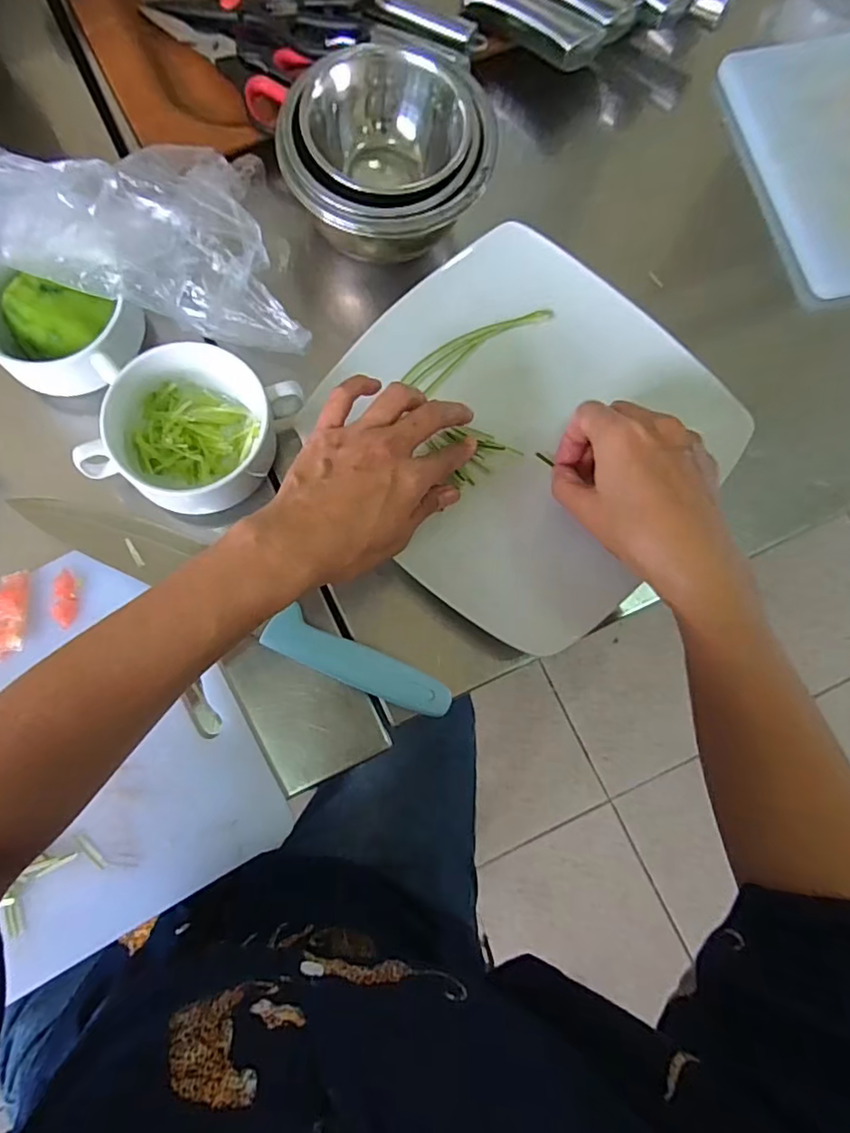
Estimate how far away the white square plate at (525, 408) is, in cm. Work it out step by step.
Edges: (347, 350), (633, 589)
Real size across the line of sight ≈ 25.4 cm
Size in the image = √((633 − 347)² + (589 − 350)²) = 373 px
Focal length ≈ 560 px
Depth = focal length × real size / size in the image = 560 × 25.4 / 373 = 38.1 cm
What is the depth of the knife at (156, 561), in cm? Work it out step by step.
Edges: (43, 500), (448, 711)
Real size across the line of sight ≈ 30.6 cm
Size in the image = √((448 − 43)² + (711 − 500)²) = 457 px
Depth = focal length × real size / size in the image = 560 × 30.6 / 457 = 37.5 cm
